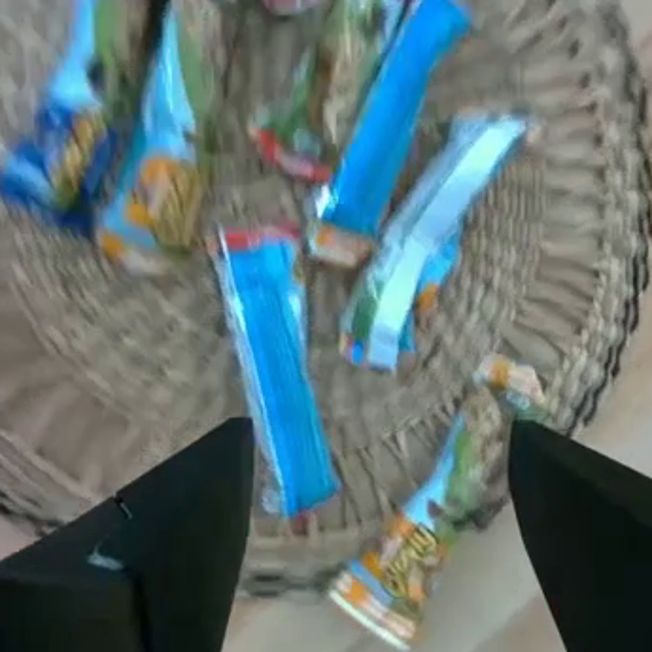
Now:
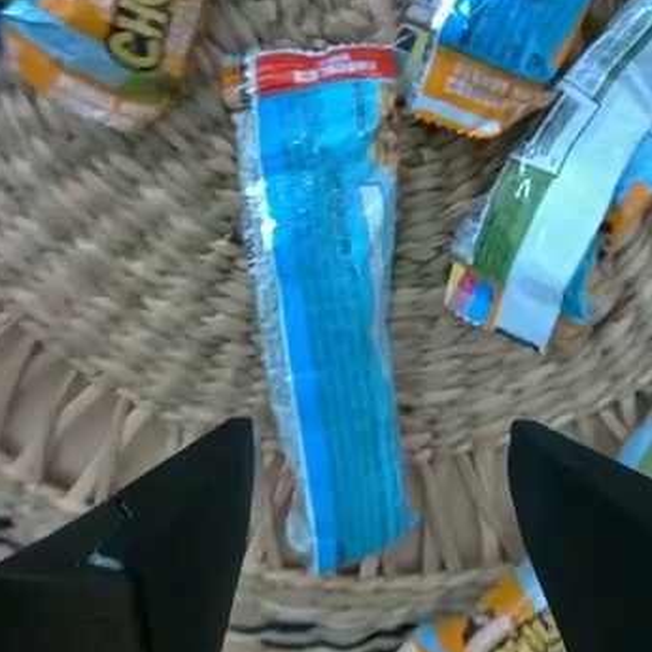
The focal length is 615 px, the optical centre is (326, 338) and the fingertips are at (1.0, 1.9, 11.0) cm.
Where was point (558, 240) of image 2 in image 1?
[392, 312]
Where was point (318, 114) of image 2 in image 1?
[263, 259]
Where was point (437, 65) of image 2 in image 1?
[322, 232]
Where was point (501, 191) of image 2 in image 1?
[361, 293]
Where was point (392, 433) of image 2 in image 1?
[320, 433]
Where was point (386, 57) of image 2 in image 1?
[295, 230]
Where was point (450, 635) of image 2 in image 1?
[370, 559]
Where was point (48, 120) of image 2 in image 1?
[107, 272]
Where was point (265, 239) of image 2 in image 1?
[241, 325]
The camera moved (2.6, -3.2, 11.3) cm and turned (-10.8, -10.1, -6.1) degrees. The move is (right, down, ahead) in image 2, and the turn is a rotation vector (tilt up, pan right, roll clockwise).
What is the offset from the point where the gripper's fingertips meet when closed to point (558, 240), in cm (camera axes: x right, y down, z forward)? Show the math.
Same point in image 1: (392, 312)
Lens distortion: small
With the camera's turn undone = (392, 312) rotated by (10.8, 10.1, 6.1) degrees = (517, 204)
Disparity in x = 517 − 558 = -41 px
Pixels from centre = 517 − 326 = 191 px
Depth = (focal length × move right − pixels from centre × move ahead) / disparity = (615 × 2.6 − 191 × 11.3) / (-41) = (1599 − 2158.3) / (-41) = -559.3 / (-41) = 13.6 cm
Right of the camera = (x − centre x) × depth / focal length = (558 − 326) × 13.6 / 615 = 5.1 cm
Down from the camera = (y − centre y) × depth / focal length = (240 − 338) × 13.6 / 615 = -2.2 cm
From the fingertips = (right, down, depth) − fingertips = (5.1, -2.2, 13.6) − (1.0, 1.9, 11.0) = (4.1, -4.1, 2.6) cm
Would closing now pinch that exact spot? no
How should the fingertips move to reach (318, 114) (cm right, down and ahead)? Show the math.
Same point in image 1: (263, 259)
Lens distortion: small
With the camera's turn undone = (263, 259) rotated by (10.8, 10.1, 6.1) degrees = (387, 136)
Disparity in x = 387 − 318 = 69 px
Pixels from centre = 387 − 326 = 61 px
Depth = (focal length × move right − pixels from centre × move ahead) / disparity = (615 × 2.6 − 61 × 11.3) / 69 = (1599 − 689.3) / 69 = 909.7 / 69 = 13.2 cm
Right of the camera = (x − centre x) × depth / focal length = (318 − 326) × 13.2 / 615 = -0.2 cm
Down from the camera = (y − centre y) × depth / focal length = (114 − 338) × 13.2 / 615 = -4.8 cm
From the fingertips = (right, down, depth) − fingertips = (-0.2, -4.8, 13.2) − (1.0, 1.9, 11.0) = (-1.2, -6.7, 2.2) cm
Would closing now pinch that exact spot? no
